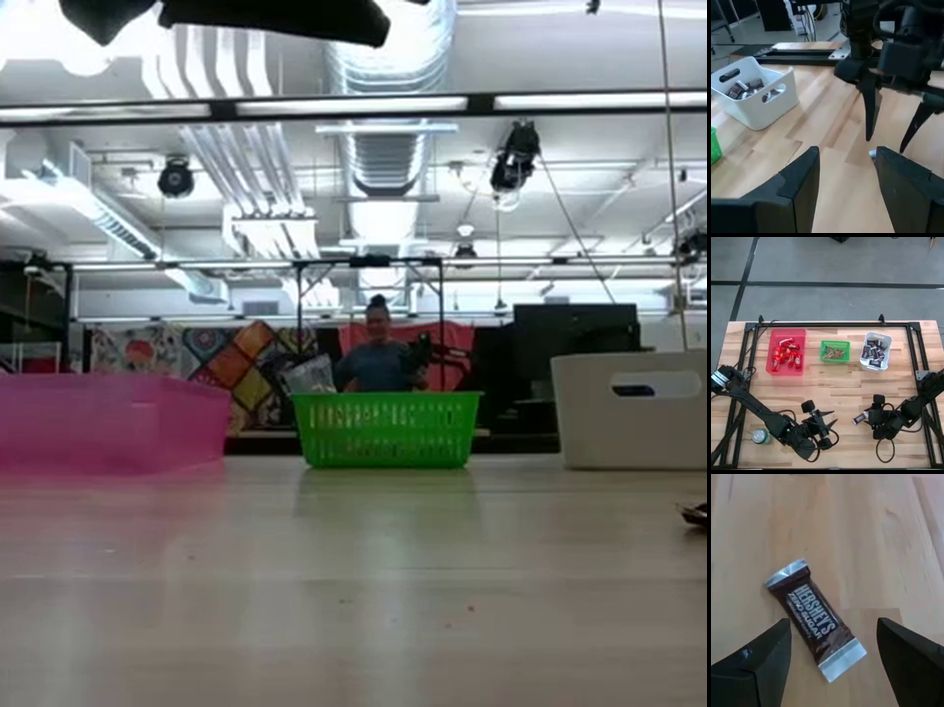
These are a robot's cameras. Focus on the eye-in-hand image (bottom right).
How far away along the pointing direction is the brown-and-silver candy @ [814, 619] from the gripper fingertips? 27 millimeters
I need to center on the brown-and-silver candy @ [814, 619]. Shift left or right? left
